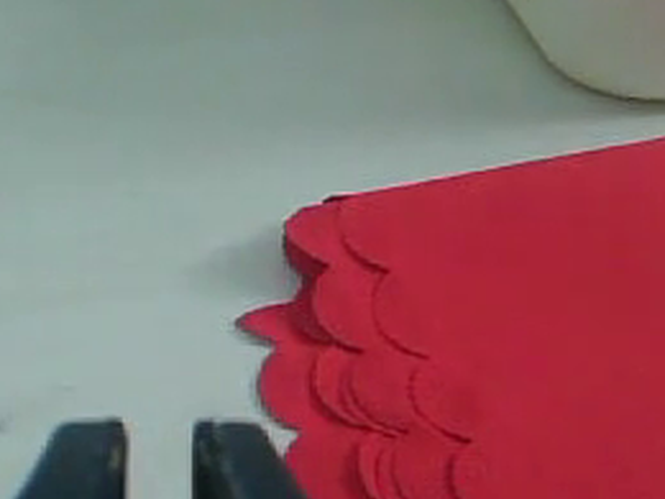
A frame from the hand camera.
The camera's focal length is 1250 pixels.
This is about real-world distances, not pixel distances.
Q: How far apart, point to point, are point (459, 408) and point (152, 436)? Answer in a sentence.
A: The 3D distance between point (459, 408) and point (152, 436) comes to 0.092 metres.
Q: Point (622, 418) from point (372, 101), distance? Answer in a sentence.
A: The direct distance between point (622, 418) and point (372, 101) works out to 0.209 metres.
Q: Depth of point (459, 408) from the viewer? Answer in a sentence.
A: The z-distance from the camera to point (459, 408) is 0.383 metres.
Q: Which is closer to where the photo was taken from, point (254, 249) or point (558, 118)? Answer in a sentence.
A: Between point (254, 249) and point (558, 118), the one that comes first in depth is point (254, 249).
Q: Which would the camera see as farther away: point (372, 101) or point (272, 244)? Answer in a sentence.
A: In this photo, of point (372, 101) and point (272, 244), the more distant one is point (372, 101).
